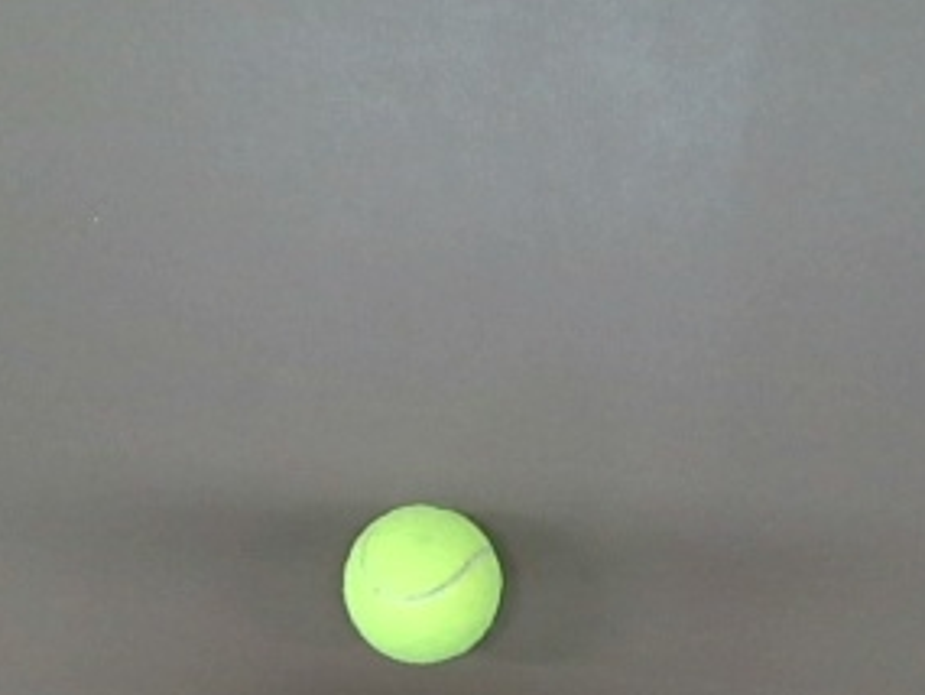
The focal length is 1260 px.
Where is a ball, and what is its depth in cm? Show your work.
Location: (420, 582)
Endpoints: (342, 584), (504, 584)
Size in pixels = 504 - 342 = 162 px
Actual size ≈ 6.6 cm
Depth = focal length × actual size / size in pixels = 1260 × 6.6 / 162 = 51.3 cm
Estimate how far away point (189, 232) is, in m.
0.528
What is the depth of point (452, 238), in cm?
52.3
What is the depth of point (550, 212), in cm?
51.8
